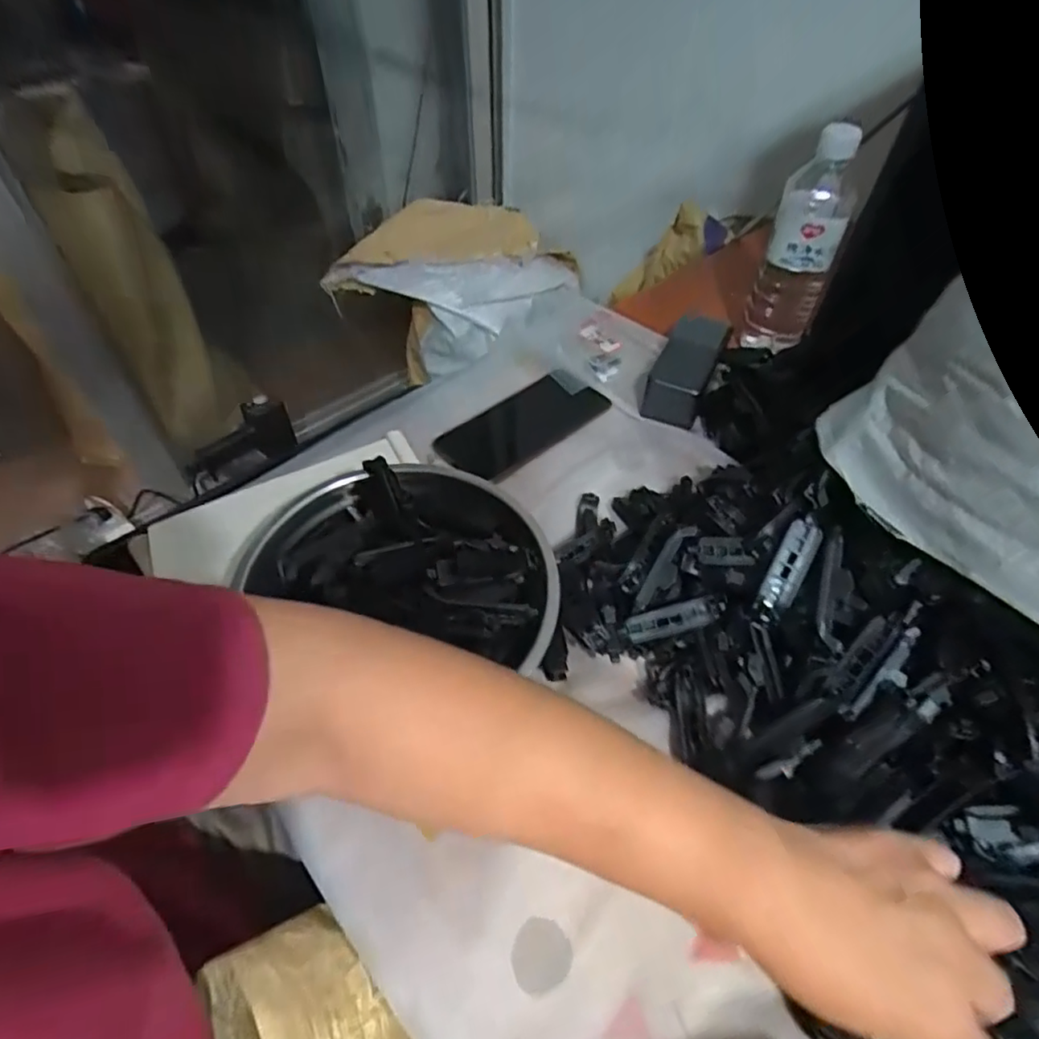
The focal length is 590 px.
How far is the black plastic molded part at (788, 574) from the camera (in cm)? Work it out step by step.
Endpoints: (813, 514), (763, 622)
True size ≈ 7.5 cm
Apparent size = √((813 − 763)² + (622 − 514)²) = 119 px
Distance from the camera = focal length × true size / apparent size = 590 × 7.5 / 119 = 37.2 cm
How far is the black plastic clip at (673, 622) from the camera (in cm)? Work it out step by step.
Endpoints: (623, 634), (724, 606)
True size ≈ 7.2 cm
Apparent size = √((724 − 623)² + (634 − 606)²) = 105 px
Distance from the camera = focal length × true size / apparent size = 590 × 7.2 / 105 = 40.5 cm
